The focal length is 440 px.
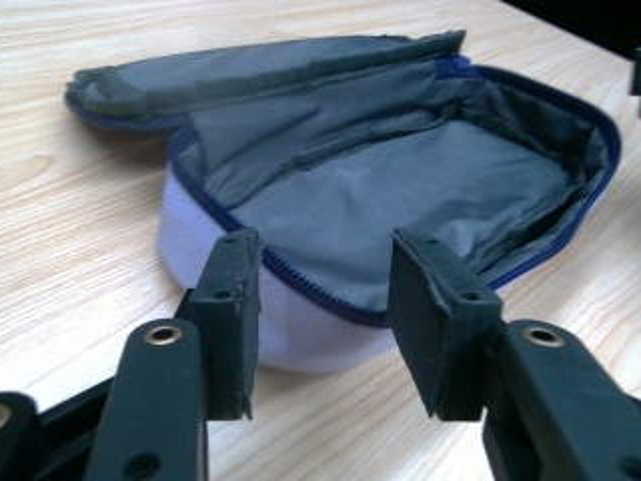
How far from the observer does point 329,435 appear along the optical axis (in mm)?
138

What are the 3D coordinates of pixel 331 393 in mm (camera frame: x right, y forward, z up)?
(3, 148, -52)

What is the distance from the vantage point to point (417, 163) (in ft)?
0.773

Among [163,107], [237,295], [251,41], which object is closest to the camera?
[237,295]

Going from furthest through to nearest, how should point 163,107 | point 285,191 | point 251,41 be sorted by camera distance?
point 251,41 → point 285,191 → point 163,107

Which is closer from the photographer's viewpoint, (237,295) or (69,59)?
(237,295)

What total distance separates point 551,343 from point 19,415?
7.6 cm

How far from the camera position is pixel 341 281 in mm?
172

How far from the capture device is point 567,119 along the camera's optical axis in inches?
9.49

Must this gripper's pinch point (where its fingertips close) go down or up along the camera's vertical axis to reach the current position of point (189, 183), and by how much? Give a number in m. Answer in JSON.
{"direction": "up", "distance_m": 0.026}

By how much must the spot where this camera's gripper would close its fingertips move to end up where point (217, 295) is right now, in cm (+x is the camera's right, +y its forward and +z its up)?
(-1.7, -4.0, -0.2)

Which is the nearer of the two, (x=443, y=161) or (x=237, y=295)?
(x=237, y=295)

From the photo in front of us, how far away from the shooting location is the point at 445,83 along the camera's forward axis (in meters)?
0.262

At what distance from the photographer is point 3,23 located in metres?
0.261

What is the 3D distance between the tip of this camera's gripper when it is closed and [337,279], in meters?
0.059

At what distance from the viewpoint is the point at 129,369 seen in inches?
2.34

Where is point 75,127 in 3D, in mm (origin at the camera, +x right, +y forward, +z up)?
(-124, 209, 57)

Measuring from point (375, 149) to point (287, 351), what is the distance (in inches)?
5.93

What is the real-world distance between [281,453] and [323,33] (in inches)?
12.53

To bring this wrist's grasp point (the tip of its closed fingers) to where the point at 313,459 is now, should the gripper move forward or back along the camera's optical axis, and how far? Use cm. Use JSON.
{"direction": "forward", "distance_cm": 1.8}

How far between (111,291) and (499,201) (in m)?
0.181

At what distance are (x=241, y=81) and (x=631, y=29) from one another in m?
0.575

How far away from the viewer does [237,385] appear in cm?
7.4

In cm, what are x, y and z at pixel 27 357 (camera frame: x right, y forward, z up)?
(-9.4, 13.1, -3.8)

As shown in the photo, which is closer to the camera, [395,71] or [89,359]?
[89,359]

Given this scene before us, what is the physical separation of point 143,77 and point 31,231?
0.089 meters

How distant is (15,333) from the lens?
135 mm
